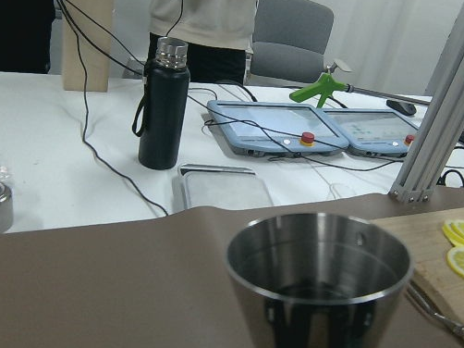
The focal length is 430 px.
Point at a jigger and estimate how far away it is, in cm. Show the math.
Pixel: (320, 323)
Opposite edges: (237, 296), (398, 296)
Size in the image = 398 - 237 = 161 px
Actual size ≈ 7.4 cm
Distance = focal length × actual size / size in the image = 430 × 7.4 / 161 = 19.8 cm
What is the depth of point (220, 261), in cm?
46.2
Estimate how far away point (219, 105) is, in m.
1.02
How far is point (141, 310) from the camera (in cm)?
38.7
